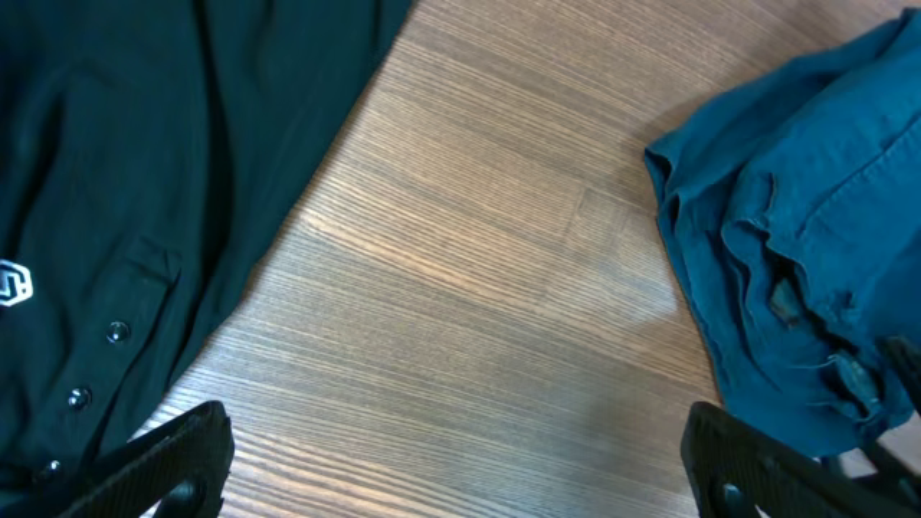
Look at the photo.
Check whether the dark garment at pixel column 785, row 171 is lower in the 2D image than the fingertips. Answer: no
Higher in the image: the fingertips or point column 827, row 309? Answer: point column 827, row 309
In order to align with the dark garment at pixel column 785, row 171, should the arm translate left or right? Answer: right
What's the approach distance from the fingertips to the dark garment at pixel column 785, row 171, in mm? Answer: 229 mm
